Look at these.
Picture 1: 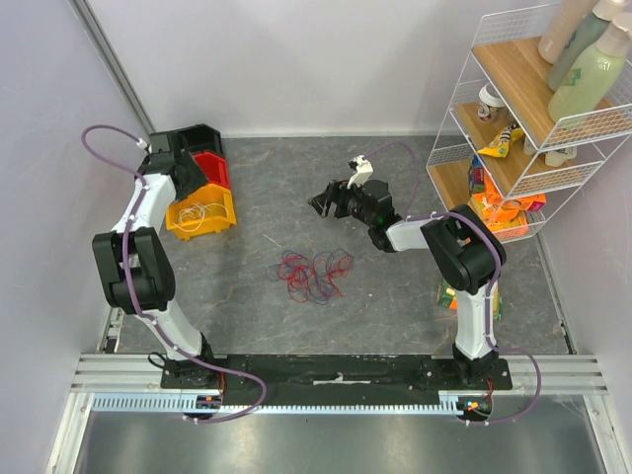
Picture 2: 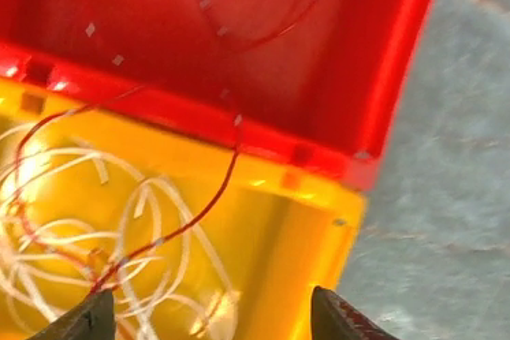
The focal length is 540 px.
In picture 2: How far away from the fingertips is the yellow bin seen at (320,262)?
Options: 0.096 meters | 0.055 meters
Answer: 0.096 meters
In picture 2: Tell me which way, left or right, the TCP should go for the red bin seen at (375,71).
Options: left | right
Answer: right
